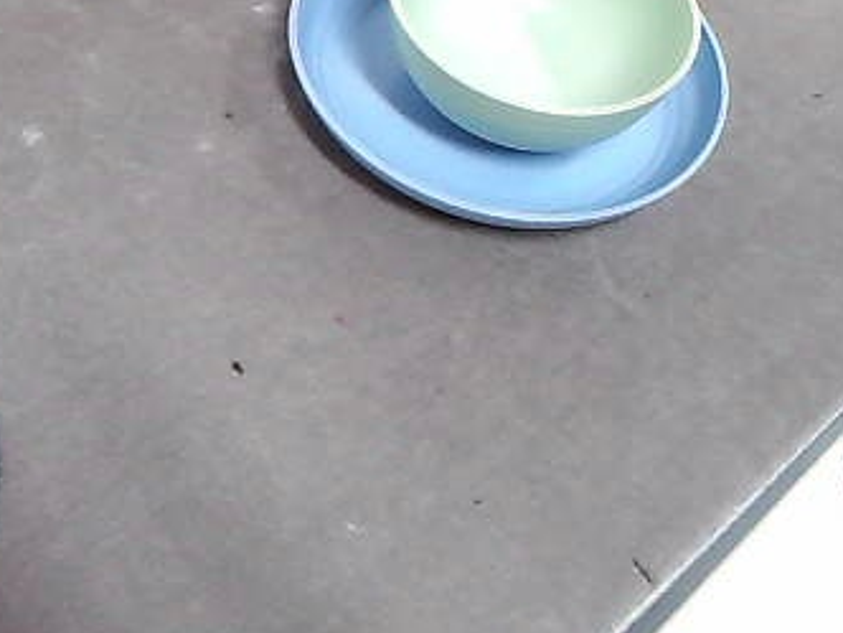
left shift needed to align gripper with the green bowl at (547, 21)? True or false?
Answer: false
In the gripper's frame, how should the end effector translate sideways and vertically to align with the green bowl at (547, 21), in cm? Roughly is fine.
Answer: right: 6 cm and down: 6 cm
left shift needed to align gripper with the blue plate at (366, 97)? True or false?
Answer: true
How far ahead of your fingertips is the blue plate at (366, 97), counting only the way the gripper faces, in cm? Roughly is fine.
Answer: roughly 38 cm
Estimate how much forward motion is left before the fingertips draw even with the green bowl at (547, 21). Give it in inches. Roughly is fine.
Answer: roughly 17 in
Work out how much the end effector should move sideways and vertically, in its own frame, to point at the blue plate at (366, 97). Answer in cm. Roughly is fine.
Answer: left: 3 cm and down: 8 cm
